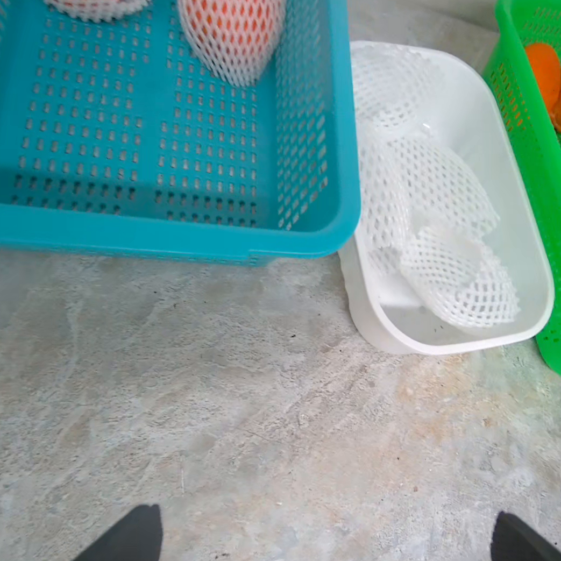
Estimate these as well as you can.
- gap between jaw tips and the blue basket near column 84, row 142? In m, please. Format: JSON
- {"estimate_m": 0.299}
